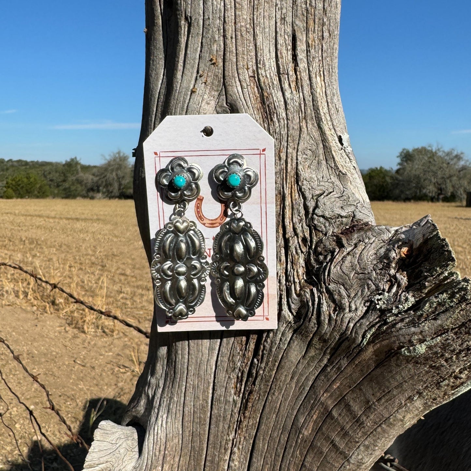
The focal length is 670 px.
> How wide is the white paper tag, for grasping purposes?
5.2 centimeters
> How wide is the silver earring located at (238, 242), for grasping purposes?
2.0 centimeters
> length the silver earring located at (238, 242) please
6.9 centimeters
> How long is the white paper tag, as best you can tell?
8.9 centimeters
